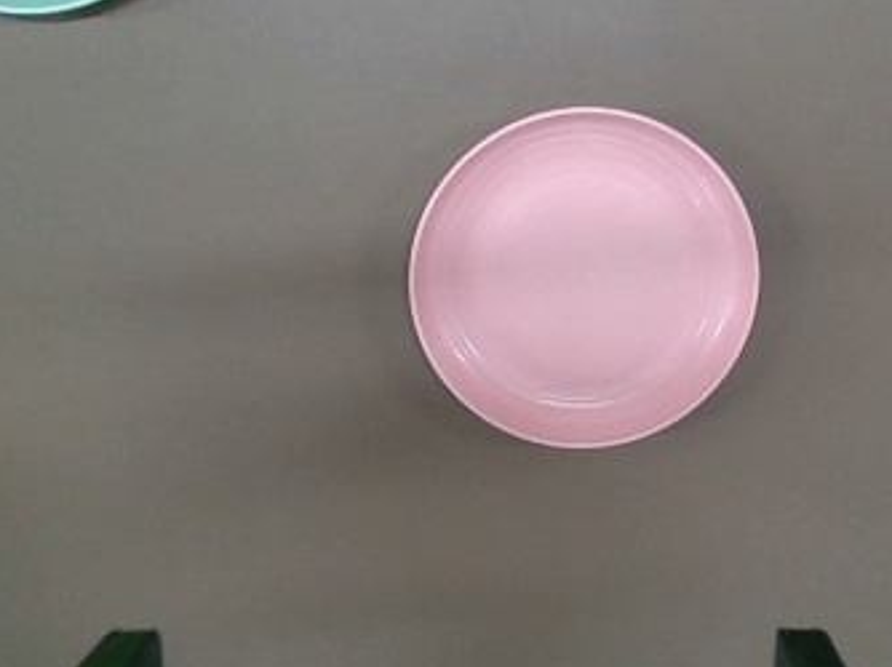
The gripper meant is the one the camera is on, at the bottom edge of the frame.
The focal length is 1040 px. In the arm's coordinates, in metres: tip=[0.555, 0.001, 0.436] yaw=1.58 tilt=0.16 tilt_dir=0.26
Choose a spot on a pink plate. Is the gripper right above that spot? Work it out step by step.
Pink plate: pixel (586, 262)
Spot straight below the gripper: (486, 187)
Gap right in the image ≈ 0.057 m
Gap up in the image ≈ -0.046 m
Image right, in the arm's axes = (cos(yaw), sin(yaw)) = (cos(1.58), sin(1.58)) = (-0.009, 1.000)
Image up, in the arm's axes = (-sin(yaw), cos(yaw)) = (-1.000, -0.009)
Move = gap right × image right + gap up × image up = 0.057 × (-0.009, 1.000) + (-0.046) × (-1.000, -0.009) = (0.045, 0.057) m
New position = tip + move = (0.555, 0.001) + (0.045, 0.057) = (0.600, 0.058) m
Length of the move = √(0.045² + 0.057²) = 0.073 m
Lined up (within 0.02 m)? 0.073 ≥ 0.02, so no
